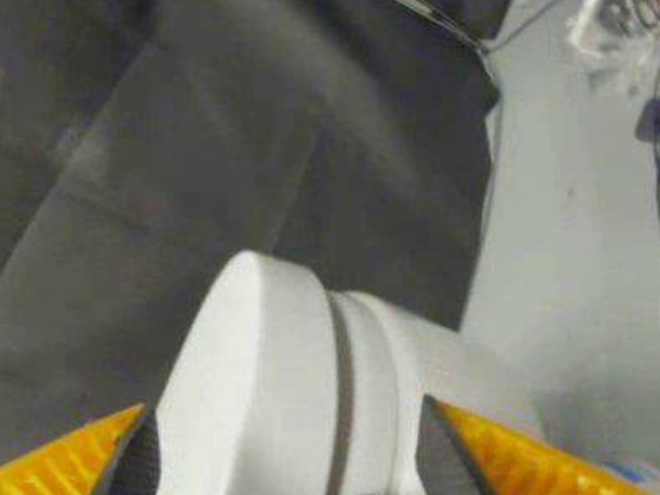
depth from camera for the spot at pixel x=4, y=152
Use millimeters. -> 700 mm.
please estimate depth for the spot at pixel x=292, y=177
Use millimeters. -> 873 mm.
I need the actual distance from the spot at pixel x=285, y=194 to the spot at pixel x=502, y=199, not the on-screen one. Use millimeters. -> 385 mm.
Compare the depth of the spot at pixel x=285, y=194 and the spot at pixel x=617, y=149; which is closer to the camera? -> The spot at pixel x=617, y=149.
